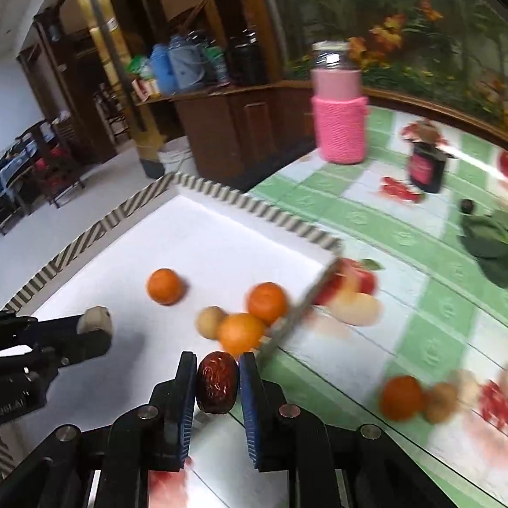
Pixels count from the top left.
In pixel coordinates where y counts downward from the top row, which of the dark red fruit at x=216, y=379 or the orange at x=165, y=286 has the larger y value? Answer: the dark red fruit
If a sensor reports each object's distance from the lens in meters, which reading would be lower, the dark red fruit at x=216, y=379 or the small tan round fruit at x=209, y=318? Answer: the dark red fruit
